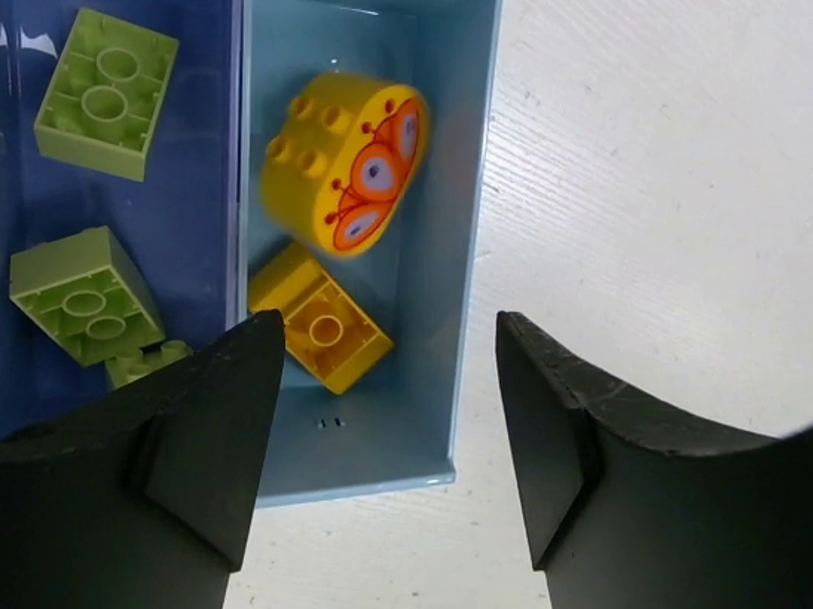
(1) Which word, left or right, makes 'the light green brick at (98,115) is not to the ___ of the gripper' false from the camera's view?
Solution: Left.
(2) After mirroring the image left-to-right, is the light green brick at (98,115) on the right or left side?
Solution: Right.
